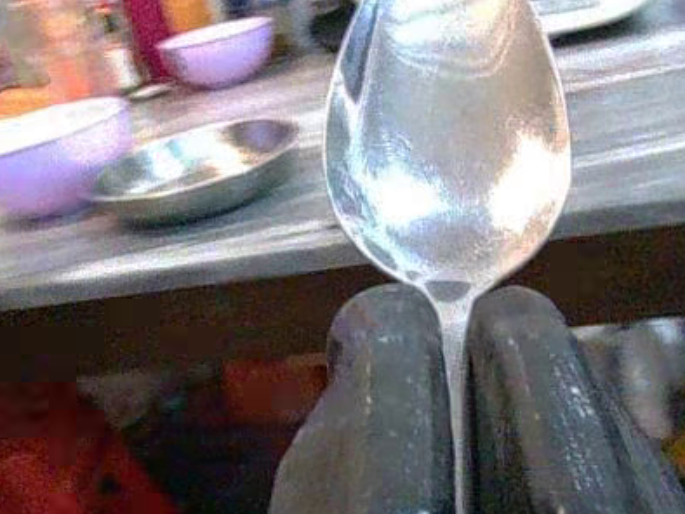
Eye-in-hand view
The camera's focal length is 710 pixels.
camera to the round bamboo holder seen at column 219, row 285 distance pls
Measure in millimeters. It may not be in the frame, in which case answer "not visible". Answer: not visible
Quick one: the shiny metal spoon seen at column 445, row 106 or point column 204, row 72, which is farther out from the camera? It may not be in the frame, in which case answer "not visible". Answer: point column 204, row 72
